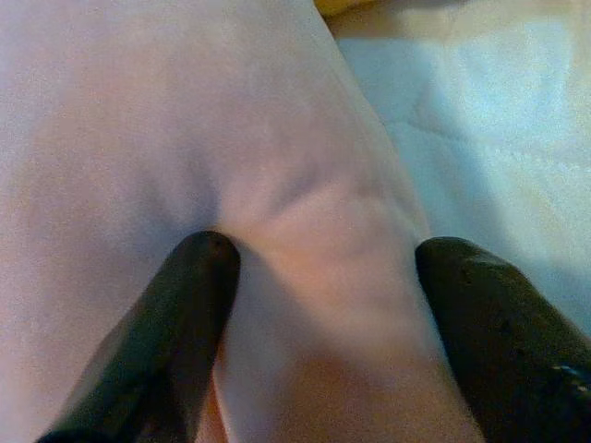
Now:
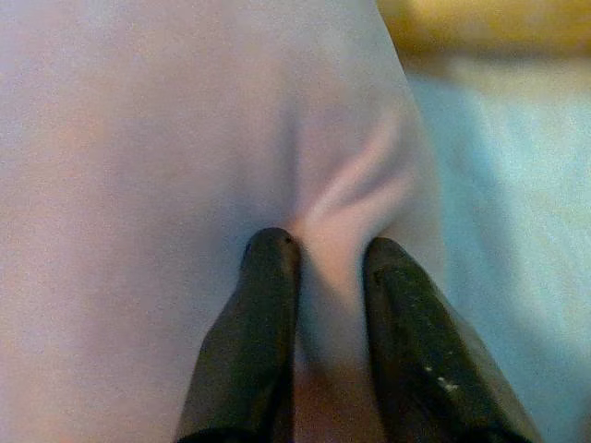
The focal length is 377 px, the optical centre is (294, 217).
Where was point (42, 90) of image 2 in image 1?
out of view
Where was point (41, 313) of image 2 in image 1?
out of view
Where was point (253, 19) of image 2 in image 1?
[116, 22]
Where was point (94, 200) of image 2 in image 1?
out of view
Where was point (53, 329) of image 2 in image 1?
out of view
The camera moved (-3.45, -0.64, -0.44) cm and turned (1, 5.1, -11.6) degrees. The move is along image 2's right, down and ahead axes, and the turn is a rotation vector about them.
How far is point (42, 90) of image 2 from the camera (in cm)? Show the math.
Match in image 1: out of view, so can't triangulate
Depth ≈ 9.8 cm
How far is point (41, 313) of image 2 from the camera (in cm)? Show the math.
Match in image 1: out of view, so can't triangulate
Depth ≈ 8.4 cm
